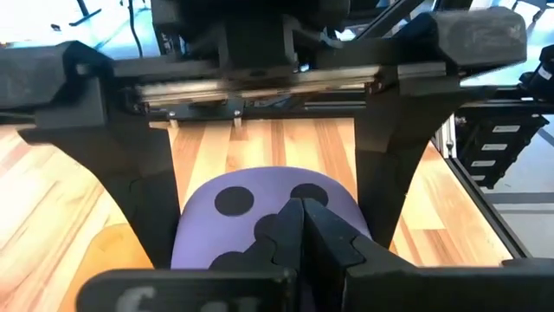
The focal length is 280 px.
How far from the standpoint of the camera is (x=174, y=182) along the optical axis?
0.13 metres

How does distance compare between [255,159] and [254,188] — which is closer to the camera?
[254,188]

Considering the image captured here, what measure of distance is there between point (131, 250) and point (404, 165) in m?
0.25

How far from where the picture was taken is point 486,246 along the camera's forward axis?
0.997 ft

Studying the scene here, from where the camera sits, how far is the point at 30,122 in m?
0.10

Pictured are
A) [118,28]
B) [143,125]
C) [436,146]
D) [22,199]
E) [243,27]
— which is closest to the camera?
[243,27]

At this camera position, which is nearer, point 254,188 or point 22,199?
point 254,188

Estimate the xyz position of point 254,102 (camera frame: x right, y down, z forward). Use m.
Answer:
(-0.042, -0.098, 0.490)

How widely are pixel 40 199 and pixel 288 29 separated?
1.372ft

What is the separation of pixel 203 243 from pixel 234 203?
21 mm

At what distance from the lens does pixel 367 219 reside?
118 mm

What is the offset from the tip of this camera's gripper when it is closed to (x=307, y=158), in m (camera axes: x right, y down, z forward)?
(0.032, -0.020, 0.304)

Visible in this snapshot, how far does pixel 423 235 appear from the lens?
12.38 inches

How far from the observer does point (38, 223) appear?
32.8 centimetres

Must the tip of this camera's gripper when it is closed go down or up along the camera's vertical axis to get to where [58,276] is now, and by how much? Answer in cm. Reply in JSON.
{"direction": "down", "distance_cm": 9.9}

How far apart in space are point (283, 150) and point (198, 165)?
0.415 ft

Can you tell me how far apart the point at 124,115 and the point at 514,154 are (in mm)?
681

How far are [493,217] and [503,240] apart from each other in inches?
1.23

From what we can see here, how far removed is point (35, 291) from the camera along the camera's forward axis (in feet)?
0.88

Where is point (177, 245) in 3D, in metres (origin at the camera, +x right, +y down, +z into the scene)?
(-0.040, 0.034, 0.110)

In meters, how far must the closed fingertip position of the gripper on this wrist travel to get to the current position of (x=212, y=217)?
0.04

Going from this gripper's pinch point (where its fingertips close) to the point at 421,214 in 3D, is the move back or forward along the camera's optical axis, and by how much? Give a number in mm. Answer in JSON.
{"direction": "forward", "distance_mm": 227}

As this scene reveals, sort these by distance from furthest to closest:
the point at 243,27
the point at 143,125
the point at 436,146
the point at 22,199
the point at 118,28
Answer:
the point at 118,28 → the point at 436,146 → the point at 22,199 → the point at 143,125 → the point at 243,27

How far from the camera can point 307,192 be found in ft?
0.40

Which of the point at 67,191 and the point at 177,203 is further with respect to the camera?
the point at 67,191

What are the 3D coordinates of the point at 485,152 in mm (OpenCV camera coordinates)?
(403, -12, 541)

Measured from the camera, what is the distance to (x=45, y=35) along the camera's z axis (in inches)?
124.34
